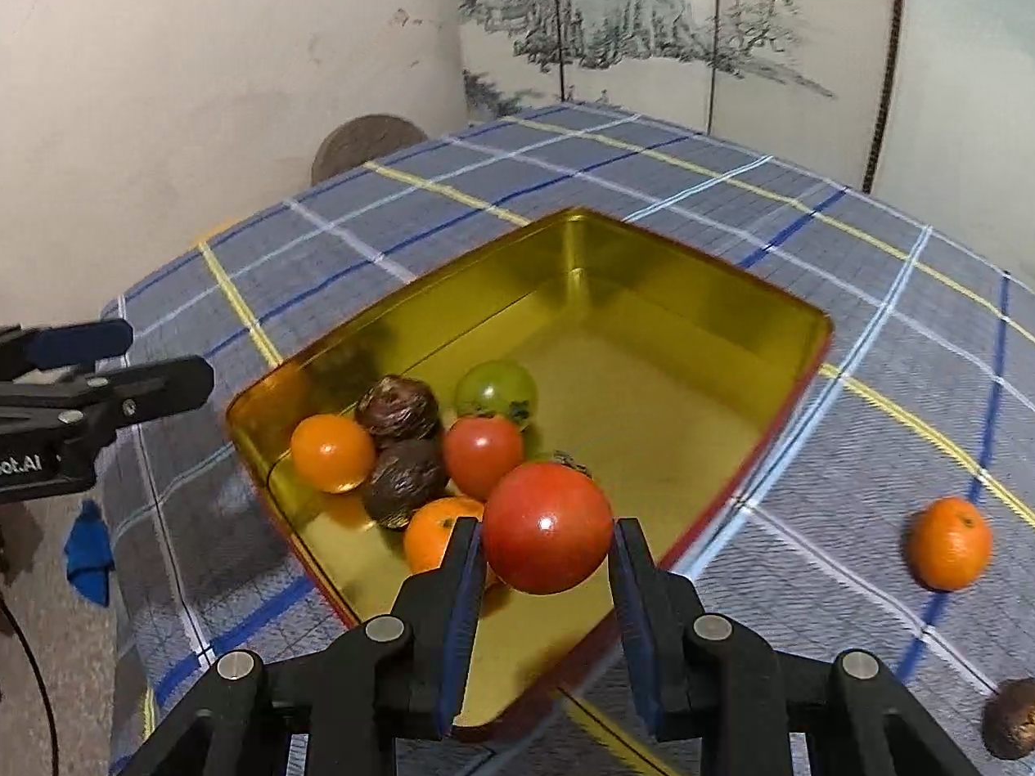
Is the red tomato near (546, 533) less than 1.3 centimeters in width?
No
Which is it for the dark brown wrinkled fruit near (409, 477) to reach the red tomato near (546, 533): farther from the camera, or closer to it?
Closer
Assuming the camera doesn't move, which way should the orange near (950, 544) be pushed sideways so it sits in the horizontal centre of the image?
Left
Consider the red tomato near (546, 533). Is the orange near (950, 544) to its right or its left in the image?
Right
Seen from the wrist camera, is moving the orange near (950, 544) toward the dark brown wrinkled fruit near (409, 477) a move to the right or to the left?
Left
